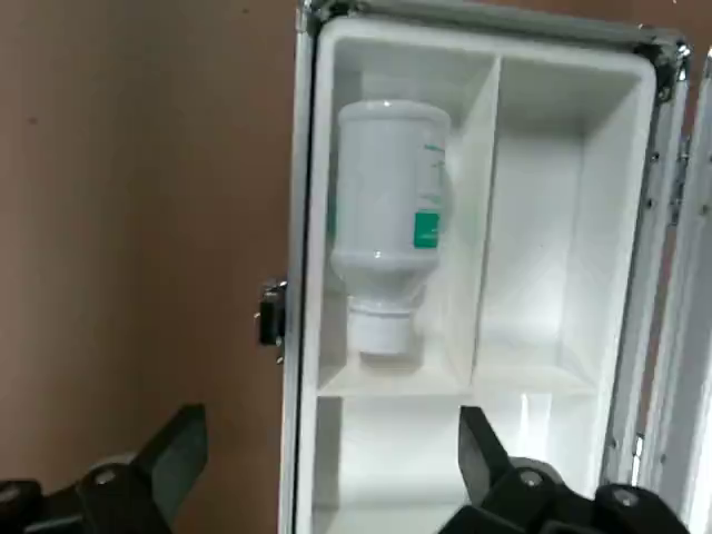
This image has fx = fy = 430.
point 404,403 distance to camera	217mm
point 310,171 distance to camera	164mm
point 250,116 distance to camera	265mm
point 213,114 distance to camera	262mm
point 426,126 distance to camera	162mm
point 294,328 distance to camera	165mm
